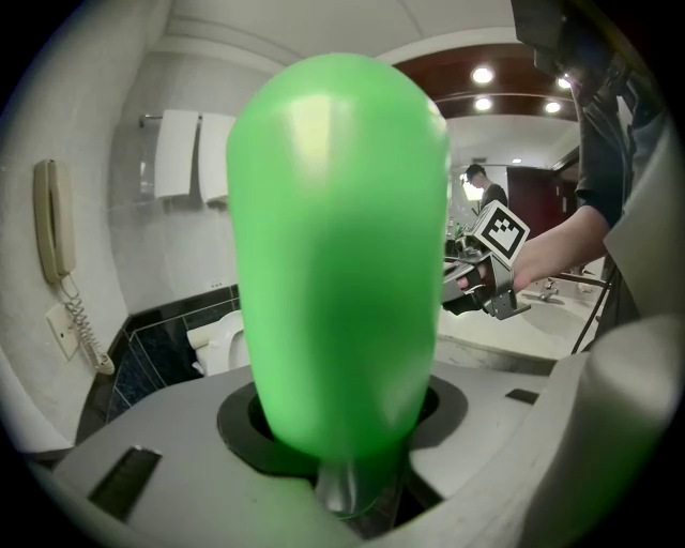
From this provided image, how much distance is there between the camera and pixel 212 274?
596mm

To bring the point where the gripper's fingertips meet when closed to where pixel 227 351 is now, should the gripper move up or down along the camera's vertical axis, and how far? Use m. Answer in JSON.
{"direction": "down", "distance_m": 0.241}

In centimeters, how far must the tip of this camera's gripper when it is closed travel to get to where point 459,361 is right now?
49.5

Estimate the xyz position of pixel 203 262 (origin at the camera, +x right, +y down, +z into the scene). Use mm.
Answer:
(-579, -18, 563)

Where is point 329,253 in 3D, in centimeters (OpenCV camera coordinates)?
(-0.3, -0.3, 3.9)

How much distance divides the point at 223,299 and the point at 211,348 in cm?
26.8

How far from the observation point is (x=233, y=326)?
1.613 ft

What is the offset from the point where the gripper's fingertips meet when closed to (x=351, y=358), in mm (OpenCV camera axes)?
(-5, -27, -68)

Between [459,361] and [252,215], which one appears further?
[459,361]

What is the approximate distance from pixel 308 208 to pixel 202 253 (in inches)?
30.43

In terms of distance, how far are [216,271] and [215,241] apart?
0.433 ft

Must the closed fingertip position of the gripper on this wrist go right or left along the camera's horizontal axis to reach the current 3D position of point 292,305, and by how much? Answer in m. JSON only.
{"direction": "left", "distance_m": 0.021}

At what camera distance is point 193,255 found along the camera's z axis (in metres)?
0.53

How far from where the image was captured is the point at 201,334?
523mm

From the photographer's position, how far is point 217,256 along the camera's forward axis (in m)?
0.61

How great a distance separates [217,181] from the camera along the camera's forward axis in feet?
1.56

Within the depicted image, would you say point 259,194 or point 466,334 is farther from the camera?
point 466,334

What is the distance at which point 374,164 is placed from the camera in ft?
0.12

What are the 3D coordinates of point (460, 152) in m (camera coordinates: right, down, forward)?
(1.789, -1.705, 1.744)

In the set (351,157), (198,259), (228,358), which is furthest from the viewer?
(198,259)

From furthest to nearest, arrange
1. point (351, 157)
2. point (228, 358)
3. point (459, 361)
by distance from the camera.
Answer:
1. point (228, 358)
2. point (459, 361)
3. point (351, 157)

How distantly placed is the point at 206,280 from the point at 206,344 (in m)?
0.27

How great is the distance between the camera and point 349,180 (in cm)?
3.7

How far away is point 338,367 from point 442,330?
0.57 m

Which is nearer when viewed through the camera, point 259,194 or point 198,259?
point 259,194

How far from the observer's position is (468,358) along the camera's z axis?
0.37m

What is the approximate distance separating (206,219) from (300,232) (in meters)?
0.78
